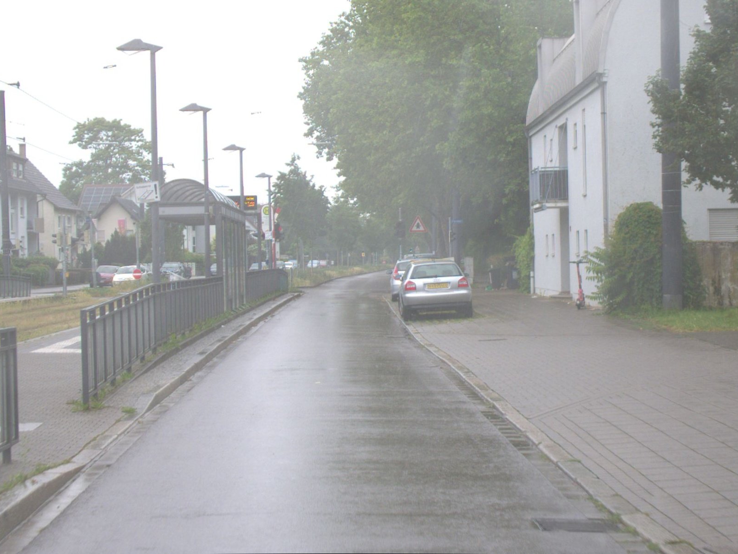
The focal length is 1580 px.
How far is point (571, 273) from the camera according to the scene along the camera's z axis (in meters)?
48.3

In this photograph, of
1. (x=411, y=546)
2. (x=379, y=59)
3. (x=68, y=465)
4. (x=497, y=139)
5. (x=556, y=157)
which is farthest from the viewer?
(x=379, y=59)

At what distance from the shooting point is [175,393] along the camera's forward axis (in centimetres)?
1692

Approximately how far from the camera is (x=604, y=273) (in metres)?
41.4

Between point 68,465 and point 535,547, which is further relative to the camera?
point 68,465

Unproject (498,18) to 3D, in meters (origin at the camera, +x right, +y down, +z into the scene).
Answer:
(5.08, -10.03, 61.92)

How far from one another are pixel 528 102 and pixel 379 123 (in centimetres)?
820

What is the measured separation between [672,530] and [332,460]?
11.0 feet

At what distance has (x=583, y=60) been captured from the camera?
44550 mm

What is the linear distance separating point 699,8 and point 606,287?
7475 mm

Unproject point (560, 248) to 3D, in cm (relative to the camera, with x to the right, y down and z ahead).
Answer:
(617, -92, 5111)

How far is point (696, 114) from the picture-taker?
98.4 ft

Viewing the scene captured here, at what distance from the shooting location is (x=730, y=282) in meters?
33.9

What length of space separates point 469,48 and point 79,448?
50.2 meters

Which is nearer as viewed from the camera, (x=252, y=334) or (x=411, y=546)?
(x=411, y=546)

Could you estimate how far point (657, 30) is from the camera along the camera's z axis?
1488 inches

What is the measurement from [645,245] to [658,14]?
6921 mm

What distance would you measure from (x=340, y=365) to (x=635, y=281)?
14.4m

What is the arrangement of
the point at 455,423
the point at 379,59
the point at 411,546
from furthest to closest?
the point at 379,59, the point at 455,423, the point at 411,546

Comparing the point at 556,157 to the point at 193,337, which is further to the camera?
the point at 556,157

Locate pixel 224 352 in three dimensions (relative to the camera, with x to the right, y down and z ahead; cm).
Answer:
(-221, 115, 2421)

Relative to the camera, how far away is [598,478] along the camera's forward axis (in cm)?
1119

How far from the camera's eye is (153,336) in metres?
20.0
